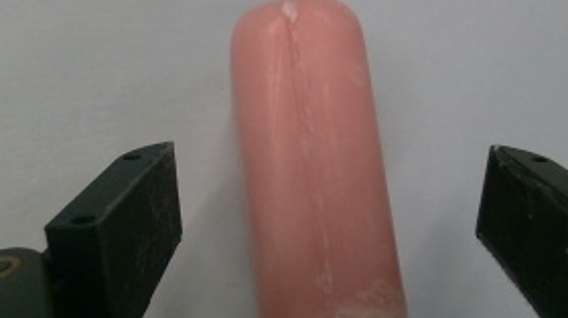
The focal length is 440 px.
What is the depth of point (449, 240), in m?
0.14
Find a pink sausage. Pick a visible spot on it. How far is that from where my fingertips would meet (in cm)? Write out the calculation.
Where the fingertips would meet: pixel (321, 163), depth ≈ 10.8 cm
Pink sausage: pixel (327, 272), depth ≈ 8.3 cm
Ahead = object depth − fingertip depth = 8.3 − 10.8 = -2.5 cm
Right of the fingertips ≈ 0.0 cm
Down from the fingertips ≈ 2.2 cm
Straight-line distance = √(ahead² + right² + down²) = √((-2.5)² + 0.0² + 2.2²) = 3.3 cm
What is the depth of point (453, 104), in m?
0.15
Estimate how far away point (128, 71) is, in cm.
13.8
